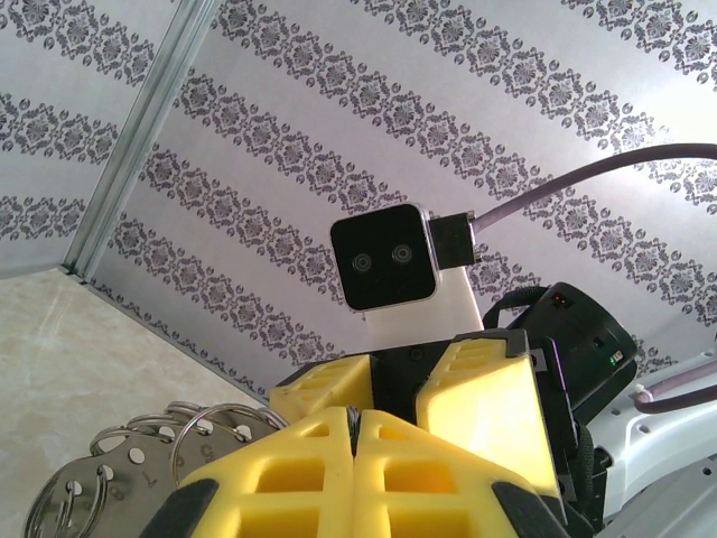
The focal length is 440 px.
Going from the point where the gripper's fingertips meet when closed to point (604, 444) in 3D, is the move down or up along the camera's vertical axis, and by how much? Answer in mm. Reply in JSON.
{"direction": "down", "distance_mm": 72}

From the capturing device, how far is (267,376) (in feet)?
2.472

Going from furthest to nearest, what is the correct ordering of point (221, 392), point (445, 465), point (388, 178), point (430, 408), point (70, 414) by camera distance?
1. point (388, 178)
2. point (221, 392)
3. point (70, 414)
4. point (430, 408)
5. point (445, 465)

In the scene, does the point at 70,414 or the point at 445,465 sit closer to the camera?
the point at 445,465

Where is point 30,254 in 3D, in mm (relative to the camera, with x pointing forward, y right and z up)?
(666, -489, 27)

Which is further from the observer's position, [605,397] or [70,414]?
[70,414]

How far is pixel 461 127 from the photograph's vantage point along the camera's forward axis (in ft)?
2.132

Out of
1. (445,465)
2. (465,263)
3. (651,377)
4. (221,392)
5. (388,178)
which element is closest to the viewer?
(445,465)

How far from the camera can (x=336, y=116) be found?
0.674 m

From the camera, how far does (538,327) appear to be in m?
0.240

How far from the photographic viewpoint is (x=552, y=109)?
2.060 ft

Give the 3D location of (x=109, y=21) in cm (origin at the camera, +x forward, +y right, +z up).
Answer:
(56.6, -31.4, 32.6)

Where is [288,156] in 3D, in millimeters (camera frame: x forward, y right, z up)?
(694, -98, 183)

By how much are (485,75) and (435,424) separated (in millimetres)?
650

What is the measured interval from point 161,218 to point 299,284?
0.855 ft

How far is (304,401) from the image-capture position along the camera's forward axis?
0.118m

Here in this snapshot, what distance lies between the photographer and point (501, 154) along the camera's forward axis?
2.123 feet

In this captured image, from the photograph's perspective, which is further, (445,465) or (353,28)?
(353,28)

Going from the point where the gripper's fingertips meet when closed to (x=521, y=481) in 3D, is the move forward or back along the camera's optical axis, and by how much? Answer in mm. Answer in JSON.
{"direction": "back", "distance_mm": 29}

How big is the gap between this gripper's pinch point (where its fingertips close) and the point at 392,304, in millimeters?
105

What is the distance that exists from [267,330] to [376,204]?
0.277m

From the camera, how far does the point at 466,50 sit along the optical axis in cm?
63.3

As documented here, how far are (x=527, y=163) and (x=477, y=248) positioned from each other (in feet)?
0.467

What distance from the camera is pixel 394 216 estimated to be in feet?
0.628

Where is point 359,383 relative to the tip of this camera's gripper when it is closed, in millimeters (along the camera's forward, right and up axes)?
(57, 2, -4)

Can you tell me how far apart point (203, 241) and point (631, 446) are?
0.647 meters

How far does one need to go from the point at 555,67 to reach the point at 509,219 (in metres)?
0.220
